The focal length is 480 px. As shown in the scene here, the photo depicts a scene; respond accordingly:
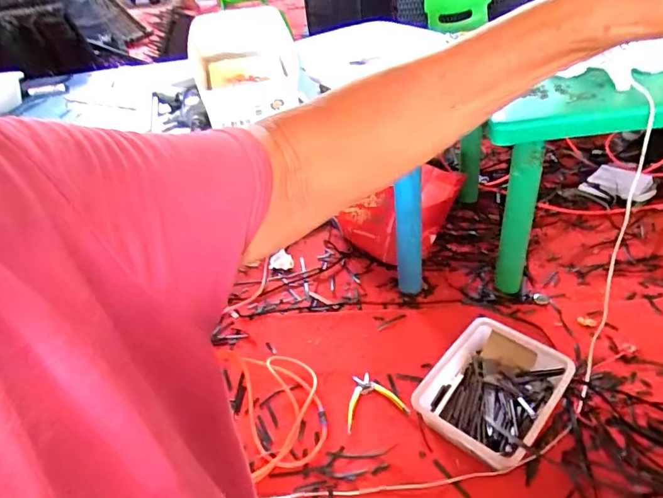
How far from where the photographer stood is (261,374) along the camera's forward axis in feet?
3.405

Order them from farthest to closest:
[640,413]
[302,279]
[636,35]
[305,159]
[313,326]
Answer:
[302,279], [313,326], [640,413], [305,159], [636,35]

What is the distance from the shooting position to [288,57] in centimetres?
97.5

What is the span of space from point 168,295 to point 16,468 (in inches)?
4.41

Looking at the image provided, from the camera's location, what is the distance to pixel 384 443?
0.914m

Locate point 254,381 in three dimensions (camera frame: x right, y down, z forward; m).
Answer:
(-0.168, 0.287, 1.036)

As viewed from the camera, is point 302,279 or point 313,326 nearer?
point 313,326

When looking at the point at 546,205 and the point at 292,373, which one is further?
the point at 546,205

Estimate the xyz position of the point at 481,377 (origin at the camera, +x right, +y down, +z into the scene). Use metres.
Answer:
(0.307, 0.263, 0.976)

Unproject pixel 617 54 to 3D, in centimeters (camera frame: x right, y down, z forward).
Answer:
(53.4, -36.2, 88.8)

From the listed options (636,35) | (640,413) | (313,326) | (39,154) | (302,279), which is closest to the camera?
(39,154)

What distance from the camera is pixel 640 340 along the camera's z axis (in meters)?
1.041

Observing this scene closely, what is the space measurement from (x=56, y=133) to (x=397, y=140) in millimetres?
191

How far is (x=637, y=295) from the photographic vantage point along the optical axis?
1148 mm

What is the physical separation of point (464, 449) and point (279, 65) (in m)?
0.832

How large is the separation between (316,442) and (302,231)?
0.714m

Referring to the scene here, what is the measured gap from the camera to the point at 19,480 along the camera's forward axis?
15.3 centimetres

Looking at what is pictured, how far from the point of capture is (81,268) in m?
0.199

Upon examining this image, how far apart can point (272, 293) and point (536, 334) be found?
67.8 cm

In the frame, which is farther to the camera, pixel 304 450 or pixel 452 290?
pixel 452 290

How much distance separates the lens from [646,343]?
1033mm

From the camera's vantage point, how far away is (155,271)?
0.244 m

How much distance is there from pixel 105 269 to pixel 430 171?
42.60 inches
